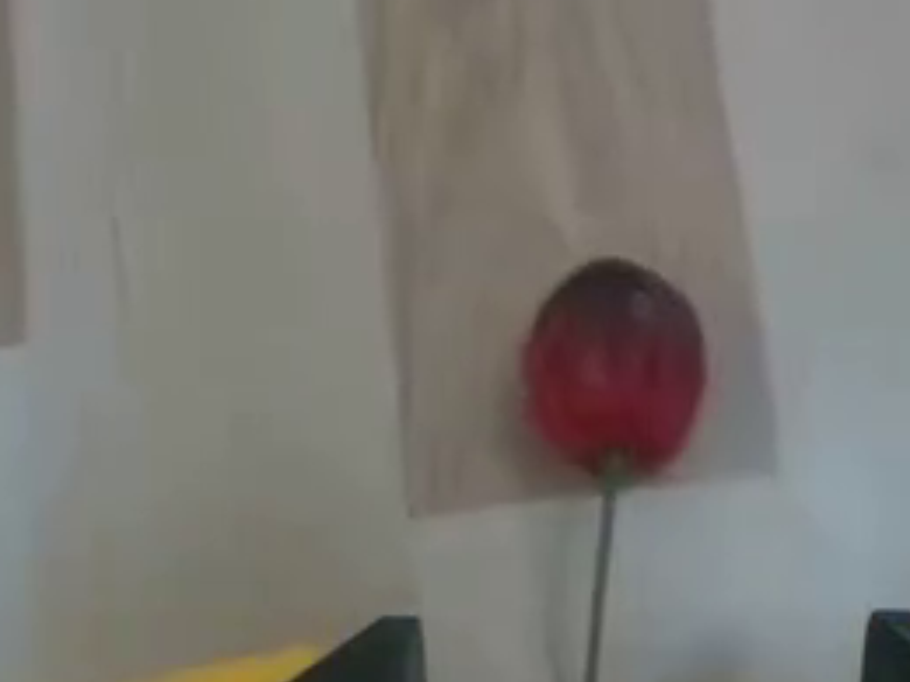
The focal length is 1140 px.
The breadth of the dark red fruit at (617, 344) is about 2.2 centimetres.
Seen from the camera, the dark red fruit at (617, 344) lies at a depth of 12.8 centimetres.
